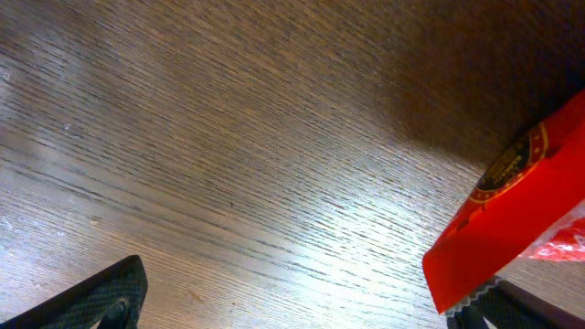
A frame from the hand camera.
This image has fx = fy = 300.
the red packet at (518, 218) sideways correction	Right 57 millimetres
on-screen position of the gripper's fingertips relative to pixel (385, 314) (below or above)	Above
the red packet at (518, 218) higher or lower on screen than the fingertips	Higher
